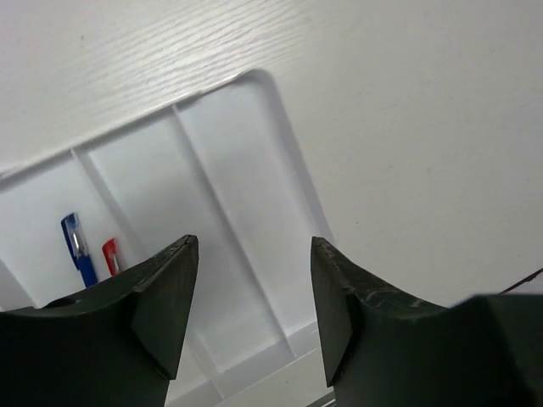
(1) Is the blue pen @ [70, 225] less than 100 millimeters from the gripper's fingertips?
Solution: No.
